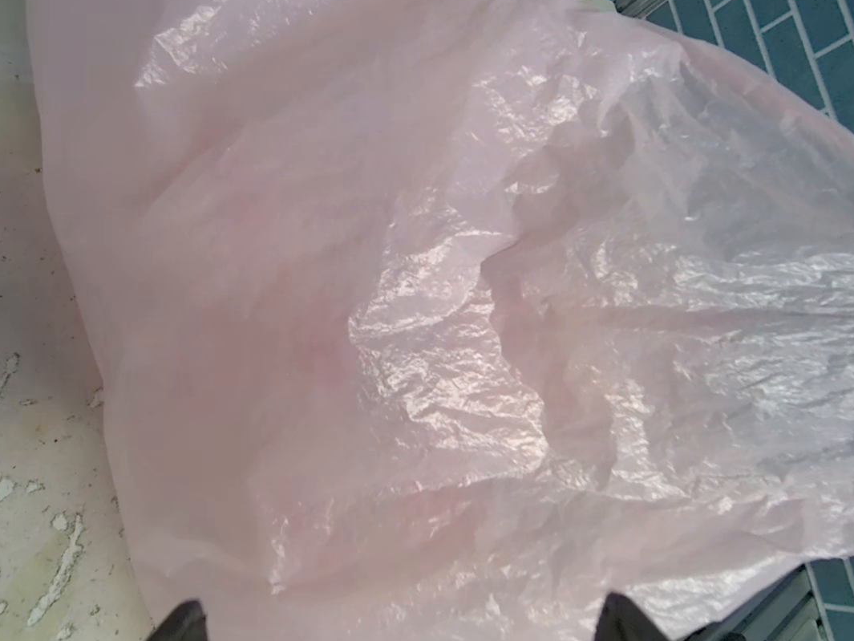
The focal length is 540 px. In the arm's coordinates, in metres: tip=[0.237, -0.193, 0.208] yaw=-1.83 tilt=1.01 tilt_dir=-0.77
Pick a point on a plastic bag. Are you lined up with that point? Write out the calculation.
Plastic bag: at (535, 326)
Where the gripper would land, going straight down: (115, 568)
Gap right in the image: about 0.047 m
Gap up in the image: about 0.060 m
Image right, in the arm's axes = (cos(yaw), sin(yaw)) = (cos(-1.83), sin(-1.83)) = (-0.256, -0.967)
Image up, in the arm's axes = (-sin(yaw), cos(yaw)) = (0.967, -0.256)
Move = gap right * image right + gap up * image up = 0.047 * (-0.256, -0.967) + 0.060 * (0.967, -0.256) = (0.046, -0.061) m
New position = tip + move = (0.237, -0.193) + (0.046, -0.061) = (0.283, -0.254) m
Length of the move = sqrt(0.046^2 + (-0.061)^2) = 0.076 m
Lined up (within 0.02 m)? 0.076 >= 0.02, so no
